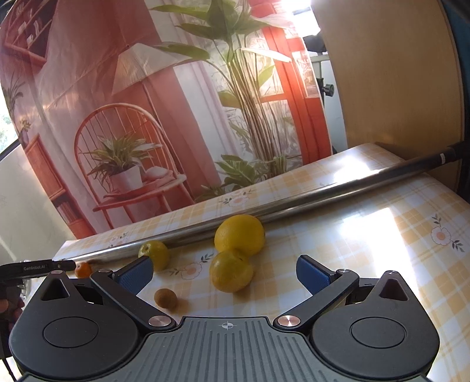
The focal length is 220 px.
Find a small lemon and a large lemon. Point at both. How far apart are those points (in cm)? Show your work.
Small lemon: pixel (231, 271), depth ≈ 21.3 cm
Large lemon: pixel (238, 234), depth ≈ 24.6 cm
Gap across the image ≈ 3.4 cm
Depth gap = 24.6 - 21.3 = 3.3 cm
Distance = √(gap across the image² + depth gap²) = √(3.4² + 3.3²) = 4.7 cm
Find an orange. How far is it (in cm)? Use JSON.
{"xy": [82, 270], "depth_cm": 34.4}
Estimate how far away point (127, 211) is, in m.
0.840
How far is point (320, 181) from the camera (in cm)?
35.3
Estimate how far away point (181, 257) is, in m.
0.320
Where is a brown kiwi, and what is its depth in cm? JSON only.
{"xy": [165, 298], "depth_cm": 23.5}
